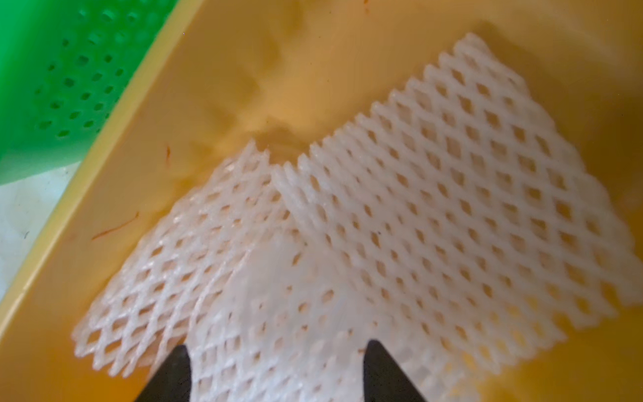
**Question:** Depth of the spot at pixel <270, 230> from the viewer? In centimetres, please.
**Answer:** The camera is 11.9 cm from the spot at pixel <270, 230>.

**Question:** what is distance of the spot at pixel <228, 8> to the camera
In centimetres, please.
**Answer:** That's 8.8 cm.

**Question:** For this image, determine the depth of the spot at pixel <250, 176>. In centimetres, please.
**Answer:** Somewhere near 11.9 cm.

